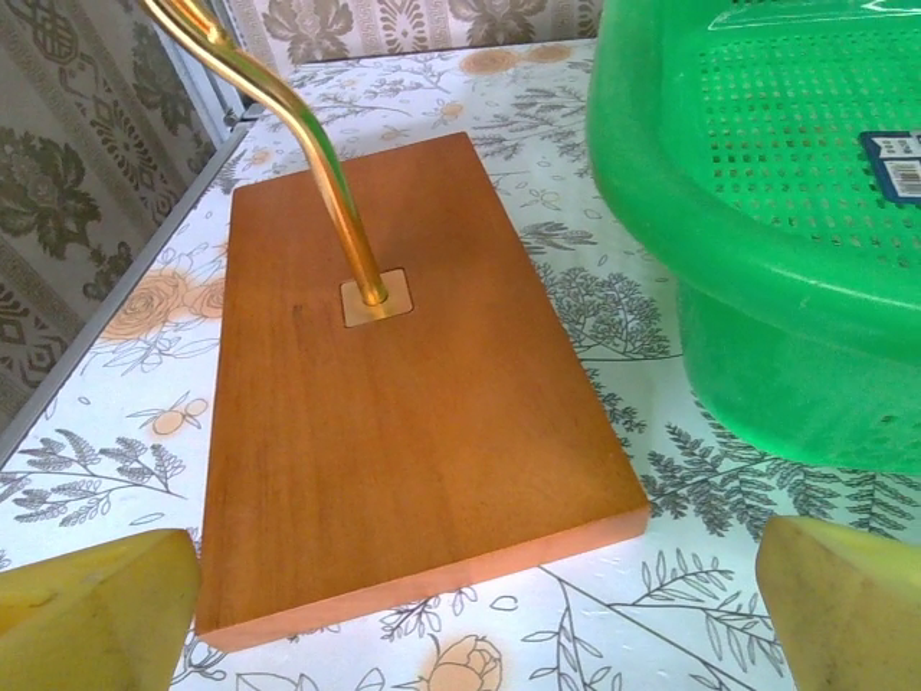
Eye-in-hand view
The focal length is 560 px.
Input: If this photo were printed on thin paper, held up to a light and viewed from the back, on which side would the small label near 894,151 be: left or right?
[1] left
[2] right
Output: [1]
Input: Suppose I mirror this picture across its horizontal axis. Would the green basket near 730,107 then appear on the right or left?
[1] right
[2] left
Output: [1]
